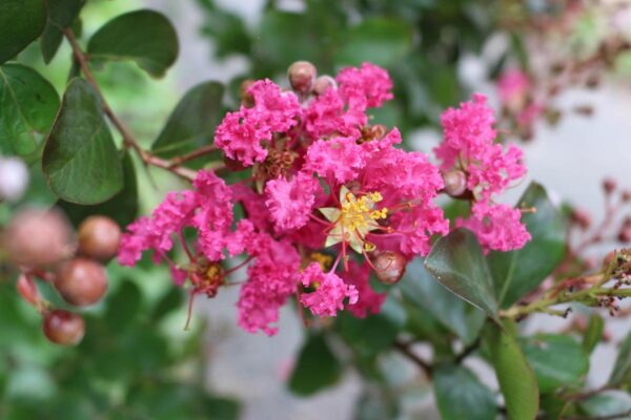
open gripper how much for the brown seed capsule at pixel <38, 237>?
1.0 cm
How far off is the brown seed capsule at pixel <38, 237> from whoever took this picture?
18.0 cm
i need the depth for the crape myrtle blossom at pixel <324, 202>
20.1 cm
